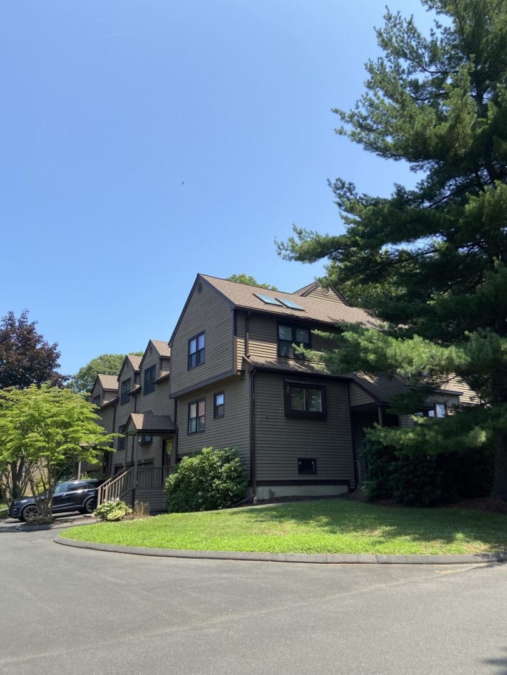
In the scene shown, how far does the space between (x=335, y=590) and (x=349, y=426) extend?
1437cm

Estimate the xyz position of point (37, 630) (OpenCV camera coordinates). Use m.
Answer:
(-2.37, 3.23, 5.46)

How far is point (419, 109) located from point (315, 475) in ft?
43.3

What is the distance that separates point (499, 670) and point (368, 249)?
40.3 feet

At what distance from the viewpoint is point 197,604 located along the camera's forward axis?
20.6 ft

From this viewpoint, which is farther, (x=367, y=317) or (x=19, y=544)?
(x=367, y=317)

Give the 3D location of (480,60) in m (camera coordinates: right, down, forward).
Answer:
(6.66, -8.15, 14.55)

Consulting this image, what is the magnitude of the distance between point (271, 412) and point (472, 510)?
8.12m

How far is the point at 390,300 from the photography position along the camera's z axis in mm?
14859

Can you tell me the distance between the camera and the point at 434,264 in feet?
47.3

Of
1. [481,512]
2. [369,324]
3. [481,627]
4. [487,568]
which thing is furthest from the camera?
[369,324]

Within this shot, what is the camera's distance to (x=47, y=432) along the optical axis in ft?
62.8

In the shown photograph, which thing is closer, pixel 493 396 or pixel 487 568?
pixel 487 568

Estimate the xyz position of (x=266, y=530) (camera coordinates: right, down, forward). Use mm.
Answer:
(301, 4528, 11625)

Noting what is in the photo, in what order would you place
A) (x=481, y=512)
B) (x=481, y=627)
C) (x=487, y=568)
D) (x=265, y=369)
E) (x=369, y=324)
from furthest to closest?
(x=369, y=324) → (x=265, y=369) → (x=481, y=512) → (x=487, y=568) → (x=481, y=627)

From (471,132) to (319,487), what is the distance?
13214mm

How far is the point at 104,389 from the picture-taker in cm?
3791

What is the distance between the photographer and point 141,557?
33.8 feet

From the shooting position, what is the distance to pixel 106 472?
34.7 meters

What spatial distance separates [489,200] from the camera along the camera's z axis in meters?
12.2

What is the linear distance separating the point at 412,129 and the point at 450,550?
411 inches

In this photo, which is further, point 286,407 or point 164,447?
point 164,447

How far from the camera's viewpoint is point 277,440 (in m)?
18.8
